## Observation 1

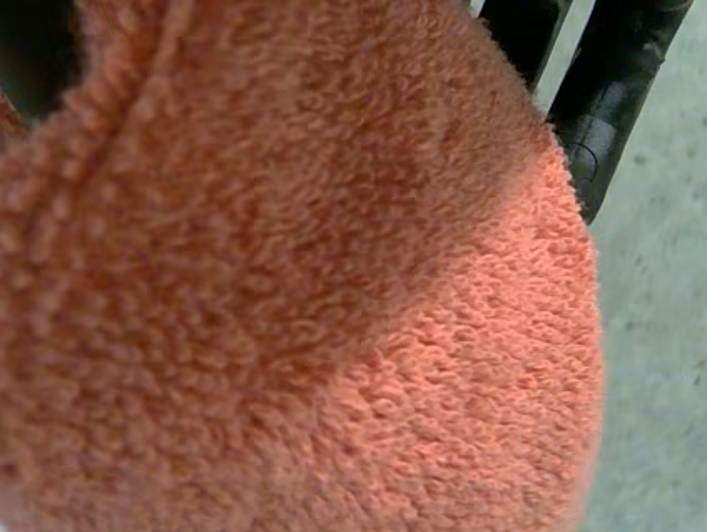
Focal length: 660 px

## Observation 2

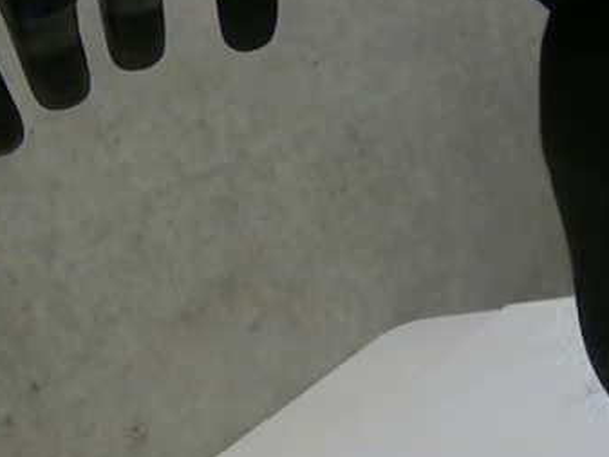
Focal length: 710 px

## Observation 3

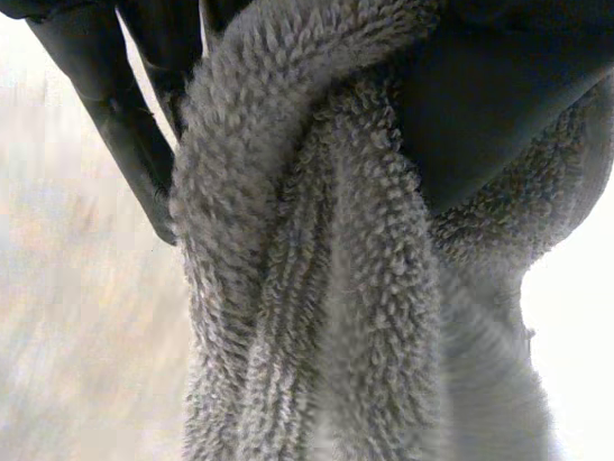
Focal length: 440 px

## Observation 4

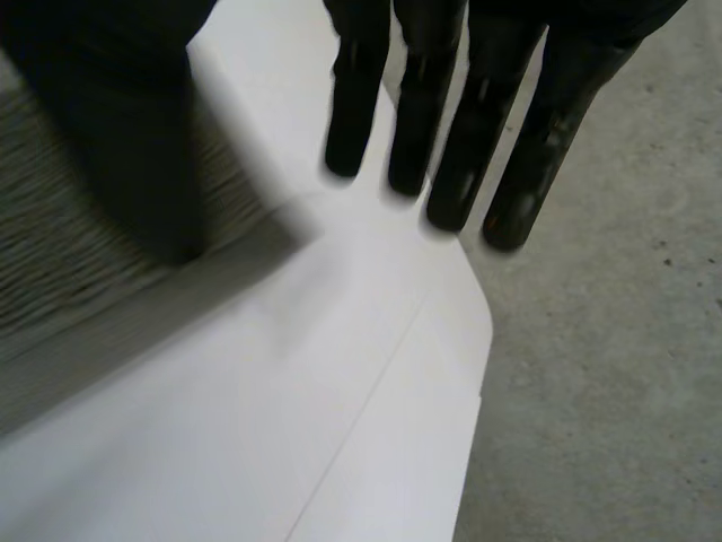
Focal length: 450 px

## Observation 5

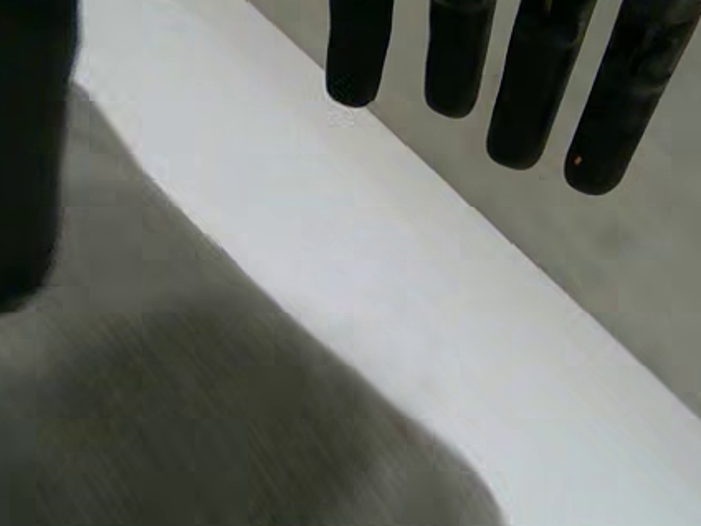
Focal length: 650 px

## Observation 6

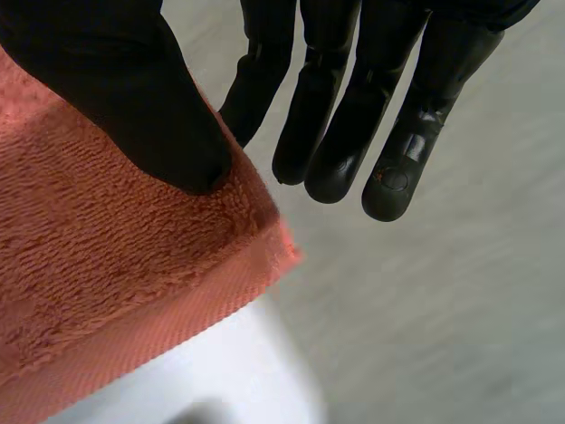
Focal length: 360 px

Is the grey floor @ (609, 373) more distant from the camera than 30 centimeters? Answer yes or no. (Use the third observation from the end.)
Yes.
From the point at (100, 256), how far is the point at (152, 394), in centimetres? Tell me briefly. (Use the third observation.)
Around 18.3 centimeters.
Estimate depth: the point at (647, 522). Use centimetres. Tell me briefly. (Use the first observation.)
That's 44.1 centimeters.
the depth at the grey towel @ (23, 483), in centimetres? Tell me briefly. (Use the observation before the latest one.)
The grey towel @ (23, 483) sits about 18.0 centimeters away.
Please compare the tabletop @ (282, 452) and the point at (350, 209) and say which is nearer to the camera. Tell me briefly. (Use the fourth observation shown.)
Should be the tabletop @ (282, 452).
